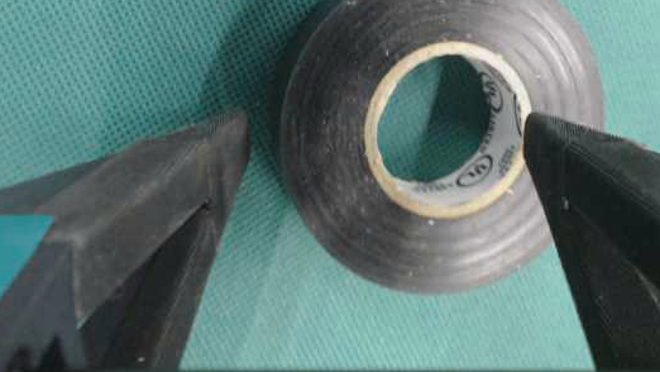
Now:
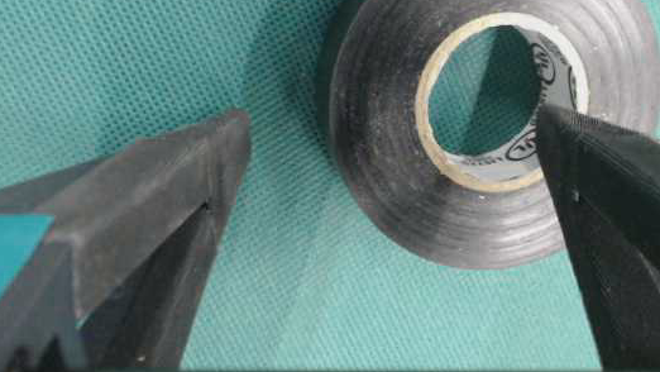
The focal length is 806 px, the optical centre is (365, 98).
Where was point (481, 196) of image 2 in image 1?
[430, 222]
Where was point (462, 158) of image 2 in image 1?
[412, 185]
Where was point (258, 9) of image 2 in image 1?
[212, 40]
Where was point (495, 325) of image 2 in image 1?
[449, 352]
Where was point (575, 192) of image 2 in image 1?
on the gripper
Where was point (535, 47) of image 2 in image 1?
[483, 76]
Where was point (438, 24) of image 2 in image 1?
[385, 53]
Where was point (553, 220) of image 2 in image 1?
[503, 244]
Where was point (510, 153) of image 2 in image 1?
[460, 180]
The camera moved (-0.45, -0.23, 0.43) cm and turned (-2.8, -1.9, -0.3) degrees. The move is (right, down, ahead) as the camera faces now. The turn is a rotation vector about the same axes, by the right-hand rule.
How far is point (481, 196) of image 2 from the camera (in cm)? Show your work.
Match in image 1: (430, 222)
Lens distortion: small
With the camera's turn undone = (430, 222) rotated by (2.8, 1.9, 0.3) degrees = (456, 183)
Shift in x = 456 - 481 = -25 px
Pixels from centre = 456 - 365 = 91 px
Depth = (focal length · move right - pixels from centre · move ahead) / shift = (806 · (-0.45) - 91 · 0.43) / (-25) = (-362.7 - 39.13) / (-25) = -401.83 / (-25) = 16.1 cm
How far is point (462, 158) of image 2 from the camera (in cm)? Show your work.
Match in image 1: (412, 185)
Lens distortion: small
With the camera's turn undone = (412, 185) rotated by (2.8, 1.9, 0.3) degrees = (438, 146)
Shift in x = 438 - 462 = -24 px
Pixels from centre = 438 - 365 = 73 px
Depth = (focal length · move right - pixels from centre · move ahead) / shift = (806 · (-0.45) - 73 · 0.43) / (-24) = (-362.7 - 31.39) / (-24) = -394.09 / (-24) = 16.4 cm
